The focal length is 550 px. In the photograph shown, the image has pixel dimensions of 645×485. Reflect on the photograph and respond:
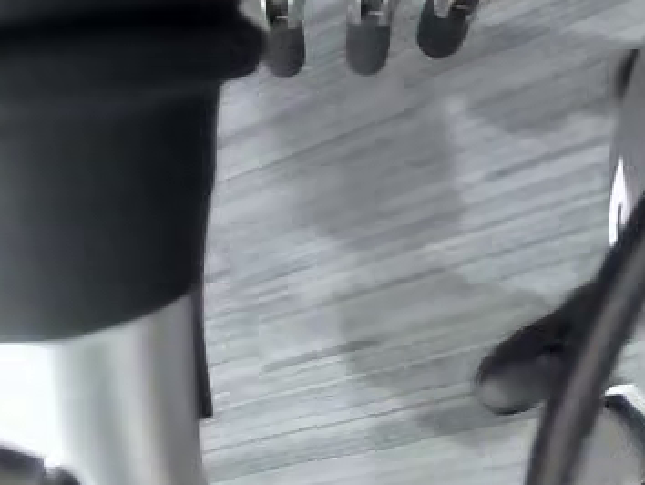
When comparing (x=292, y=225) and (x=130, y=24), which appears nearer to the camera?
(x=130, y=24)

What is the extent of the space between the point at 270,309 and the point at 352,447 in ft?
0.610

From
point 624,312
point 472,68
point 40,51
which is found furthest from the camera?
point 472,68

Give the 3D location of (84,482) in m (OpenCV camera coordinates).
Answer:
(-0.026, 0.026, 0.061)

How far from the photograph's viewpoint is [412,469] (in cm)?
63.1

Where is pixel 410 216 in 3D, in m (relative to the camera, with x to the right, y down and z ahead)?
(0.095, -0.029, 0.593)

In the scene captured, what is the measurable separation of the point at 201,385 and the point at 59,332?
0.096 ft

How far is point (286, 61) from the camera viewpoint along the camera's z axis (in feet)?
0.696

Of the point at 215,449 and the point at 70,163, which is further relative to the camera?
the point at 215,449

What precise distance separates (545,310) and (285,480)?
0.371 meters

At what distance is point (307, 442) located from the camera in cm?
67.0

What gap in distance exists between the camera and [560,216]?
546mm

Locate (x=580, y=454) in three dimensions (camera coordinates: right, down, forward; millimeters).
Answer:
(38, 31, 85)

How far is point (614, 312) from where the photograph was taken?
7.0cm

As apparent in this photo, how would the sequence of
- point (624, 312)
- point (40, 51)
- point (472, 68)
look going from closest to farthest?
point (40, 51), point (624, 312), point (472, 68)

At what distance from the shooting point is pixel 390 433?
63.4 cm

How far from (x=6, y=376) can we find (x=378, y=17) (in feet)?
0.571

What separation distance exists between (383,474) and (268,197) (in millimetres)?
345

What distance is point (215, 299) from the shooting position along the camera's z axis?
27.03 inches

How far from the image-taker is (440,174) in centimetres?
57.8

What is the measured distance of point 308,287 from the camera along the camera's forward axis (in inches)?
25.30

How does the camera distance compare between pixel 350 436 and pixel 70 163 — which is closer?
pixel 70 163
